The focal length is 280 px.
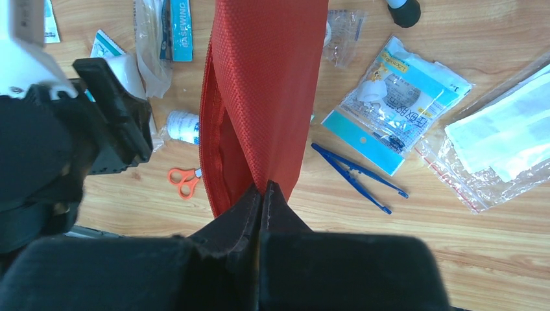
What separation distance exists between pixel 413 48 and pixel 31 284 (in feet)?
0.884

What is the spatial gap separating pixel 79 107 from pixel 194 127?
118 millimetres

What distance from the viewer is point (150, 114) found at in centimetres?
31.8

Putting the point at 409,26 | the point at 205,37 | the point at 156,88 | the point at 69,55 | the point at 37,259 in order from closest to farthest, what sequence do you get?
the point at 37,259
the point at 409,26
the point at 205,37
the point at 156,88
the point at 69,55

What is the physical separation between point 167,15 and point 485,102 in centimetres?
31.0

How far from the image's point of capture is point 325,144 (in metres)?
0.288

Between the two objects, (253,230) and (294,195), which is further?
(294,195)

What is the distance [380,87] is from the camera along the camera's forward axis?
0.778ft

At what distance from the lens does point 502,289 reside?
27.8cm

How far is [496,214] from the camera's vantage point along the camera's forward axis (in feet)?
0.839

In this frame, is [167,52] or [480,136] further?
[167,52]

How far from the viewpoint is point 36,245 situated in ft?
0.113

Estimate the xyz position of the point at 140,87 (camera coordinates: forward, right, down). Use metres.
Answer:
(0.302, -0.144, -0.072)

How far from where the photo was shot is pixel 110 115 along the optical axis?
229 mm

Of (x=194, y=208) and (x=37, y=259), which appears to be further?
(x=194, y=208)

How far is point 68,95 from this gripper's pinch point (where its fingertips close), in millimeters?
155

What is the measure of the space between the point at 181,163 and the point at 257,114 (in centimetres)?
27.1

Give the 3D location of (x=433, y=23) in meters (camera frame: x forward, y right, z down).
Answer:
(0.222, 0.130, -0.105)

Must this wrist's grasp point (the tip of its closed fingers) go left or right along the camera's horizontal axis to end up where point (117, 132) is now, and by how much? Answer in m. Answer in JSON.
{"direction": "left", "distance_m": 0.125}

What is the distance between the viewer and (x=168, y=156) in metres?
0.366

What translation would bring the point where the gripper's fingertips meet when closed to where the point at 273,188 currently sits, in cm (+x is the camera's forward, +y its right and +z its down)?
(-2.2, 0.6, -0.2)

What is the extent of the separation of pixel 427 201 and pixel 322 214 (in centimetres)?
10.8

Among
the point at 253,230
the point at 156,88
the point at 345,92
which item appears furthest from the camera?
the point at 156,88

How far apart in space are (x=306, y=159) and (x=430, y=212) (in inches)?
5.28

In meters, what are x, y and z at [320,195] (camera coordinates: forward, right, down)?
(0.311, 0.054, 0.047)

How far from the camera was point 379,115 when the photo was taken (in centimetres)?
24.6

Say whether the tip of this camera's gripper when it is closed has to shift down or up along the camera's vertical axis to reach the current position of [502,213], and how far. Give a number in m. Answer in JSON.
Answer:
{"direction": "down", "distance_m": 0.037}
